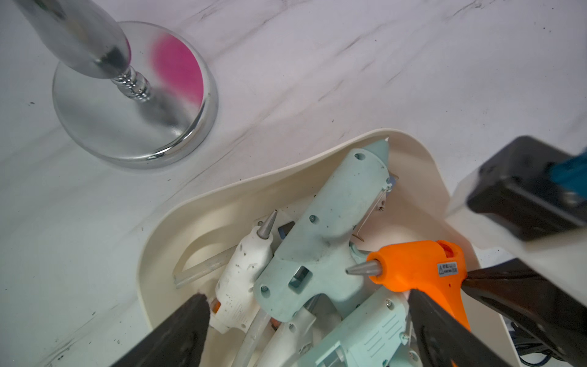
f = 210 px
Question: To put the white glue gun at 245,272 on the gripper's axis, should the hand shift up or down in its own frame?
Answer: Down

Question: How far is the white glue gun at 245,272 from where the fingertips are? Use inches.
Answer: ~3.3 inches

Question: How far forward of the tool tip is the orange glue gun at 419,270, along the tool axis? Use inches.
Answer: ~1.4 inches

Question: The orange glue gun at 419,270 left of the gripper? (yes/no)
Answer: No

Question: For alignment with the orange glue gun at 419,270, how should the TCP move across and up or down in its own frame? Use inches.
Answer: 3.0 inches to the right; 0.9 inches down

